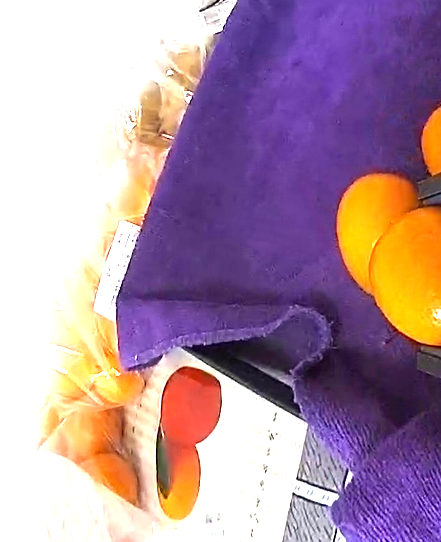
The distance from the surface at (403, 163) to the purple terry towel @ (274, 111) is 9.7 cm.
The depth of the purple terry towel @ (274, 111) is 25.0 cm.
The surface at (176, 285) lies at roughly 24.3 cm from the camera.
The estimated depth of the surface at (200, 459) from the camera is 23.2 cm.
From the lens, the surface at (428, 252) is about 9.9 cm away.
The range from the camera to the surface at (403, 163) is 17.5 cm.
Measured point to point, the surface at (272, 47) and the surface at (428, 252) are 20.5 cm apart.
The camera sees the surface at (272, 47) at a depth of 26.0 cm.
